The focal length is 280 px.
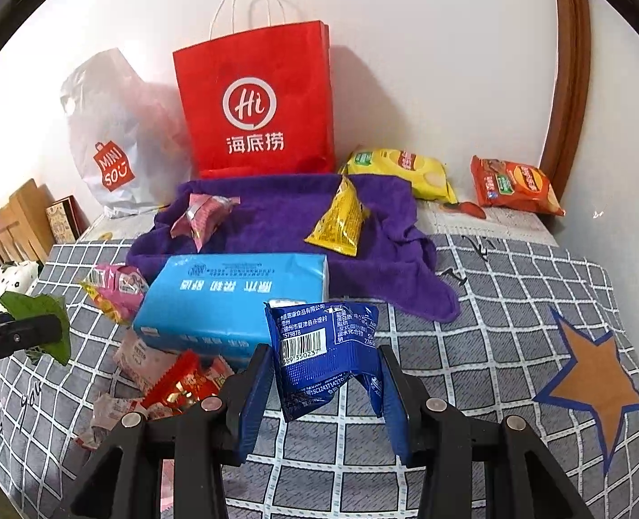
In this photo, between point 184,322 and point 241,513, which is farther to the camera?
point 184,322

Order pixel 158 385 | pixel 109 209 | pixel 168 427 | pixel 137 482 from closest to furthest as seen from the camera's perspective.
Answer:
pixel 137 482 → pixel 168 427 → pixel 158 385 → pixel 109 209

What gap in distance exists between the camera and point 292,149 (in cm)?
39.0

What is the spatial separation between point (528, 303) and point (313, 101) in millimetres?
367

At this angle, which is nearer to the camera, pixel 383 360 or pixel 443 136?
pixel 383 360

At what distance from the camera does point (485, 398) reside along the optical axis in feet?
0.558

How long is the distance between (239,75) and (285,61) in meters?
0.070

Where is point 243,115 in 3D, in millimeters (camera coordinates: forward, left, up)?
(364, 112, 215)

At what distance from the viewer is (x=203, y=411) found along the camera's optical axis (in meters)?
0.068

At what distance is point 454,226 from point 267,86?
32.7 cm

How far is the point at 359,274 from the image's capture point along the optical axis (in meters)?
0.248

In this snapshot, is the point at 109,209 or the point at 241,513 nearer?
the point at 241,513

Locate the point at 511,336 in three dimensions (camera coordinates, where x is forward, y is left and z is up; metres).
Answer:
(0.211, -0.182, -0.069)

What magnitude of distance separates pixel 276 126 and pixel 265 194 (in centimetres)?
10.7

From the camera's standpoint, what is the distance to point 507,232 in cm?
34.8

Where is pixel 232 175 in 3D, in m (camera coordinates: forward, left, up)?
(0.428, 0.143, 0.139)

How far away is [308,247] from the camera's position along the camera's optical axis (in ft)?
1.044

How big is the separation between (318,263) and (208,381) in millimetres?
122

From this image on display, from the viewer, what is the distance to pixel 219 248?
0.327m

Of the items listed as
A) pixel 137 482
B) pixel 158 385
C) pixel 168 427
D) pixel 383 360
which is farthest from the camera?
pixel 158 385

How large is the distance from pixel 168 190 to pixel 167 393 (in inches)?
15.50

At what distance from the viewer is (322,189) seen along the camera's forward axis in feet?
1.335

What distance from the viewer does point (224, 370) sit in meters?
0.192
